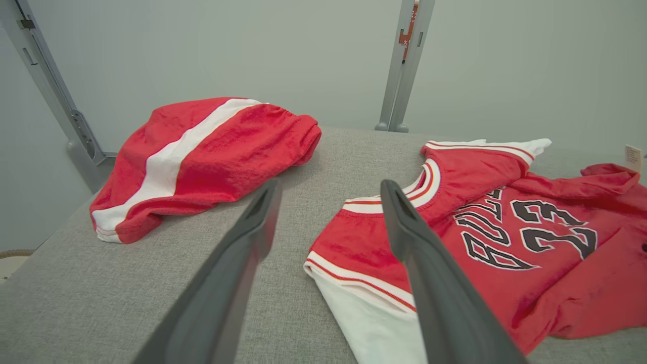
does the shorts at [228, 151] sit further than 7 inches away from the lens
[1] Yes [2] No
1
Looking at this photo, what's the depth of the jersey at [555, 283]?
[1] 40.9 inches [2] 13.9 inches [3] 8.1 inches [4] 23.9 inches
3
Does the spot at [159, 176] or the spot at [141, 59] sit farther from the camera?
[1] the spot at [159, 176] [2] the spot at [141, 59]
2
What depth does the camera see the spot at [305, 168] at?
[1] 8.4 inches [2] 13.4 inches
2
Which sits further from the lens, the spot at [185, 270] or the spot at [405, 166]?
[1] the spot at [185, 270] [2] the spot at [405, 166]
2
